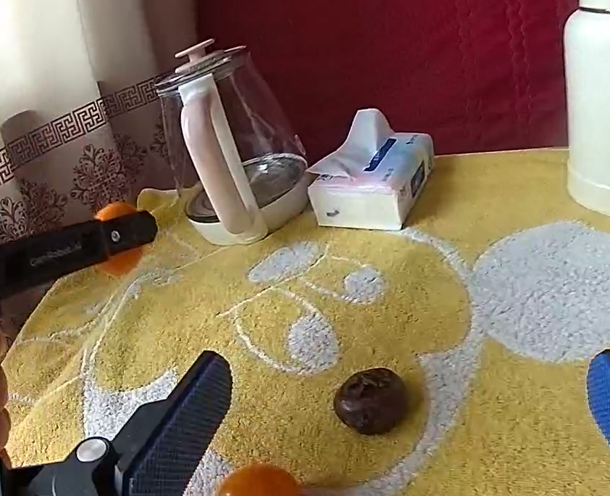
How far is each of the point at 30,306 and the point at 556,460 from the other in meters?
0.72

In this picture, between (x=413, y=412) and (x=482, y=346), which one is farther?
(x=482, y=346)

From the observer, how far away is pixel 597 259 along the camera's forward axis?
0.921ft

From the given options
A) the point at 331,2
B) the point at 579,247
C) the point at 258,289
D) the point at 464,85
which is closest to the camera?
the point at 579,247

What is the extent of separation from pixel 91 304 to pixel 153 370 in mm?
159

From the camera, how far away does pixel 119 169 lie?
0.80 m

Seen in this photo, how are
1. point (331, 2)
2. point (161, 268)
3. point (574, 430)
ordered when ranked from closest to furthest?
1. point (574, 430)
2. point (161, 268)
3. point (331, 2)

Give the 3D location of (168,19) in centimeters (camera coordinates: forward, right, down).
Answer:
(94.4, -35.6, -53.3)

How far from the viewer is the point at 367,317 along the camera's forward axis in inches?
12.29

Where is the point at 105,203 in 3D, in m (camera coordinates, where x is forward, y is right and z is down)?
(0.795, -0.388, -0.080)

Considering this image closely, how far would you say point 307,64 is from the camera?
953 mm

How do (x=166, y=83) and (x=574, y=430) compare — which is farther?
(x=166, y=83)

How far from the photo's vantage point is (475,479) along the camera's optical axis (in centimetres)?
18.9

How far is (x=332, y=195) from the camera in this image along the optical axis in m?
0.42

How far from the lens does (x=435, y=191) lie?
1.465 feet

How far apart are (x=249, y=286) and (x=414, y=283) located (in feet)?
0.47

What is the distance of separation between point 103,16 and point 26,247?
2.654ft

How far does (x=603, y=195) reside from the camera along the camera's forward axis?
326 mm

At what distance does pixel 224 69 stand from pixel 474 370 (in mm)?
346

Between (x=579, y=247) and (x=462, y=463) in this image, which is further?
(x=579, y=247)

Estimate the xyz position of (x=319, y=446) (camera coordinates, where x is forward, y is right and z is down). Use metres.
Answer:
(0.239, 0.004, 0.113)

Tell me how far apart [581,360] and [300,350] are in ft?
0.62

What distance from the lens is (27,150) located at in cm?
69.5
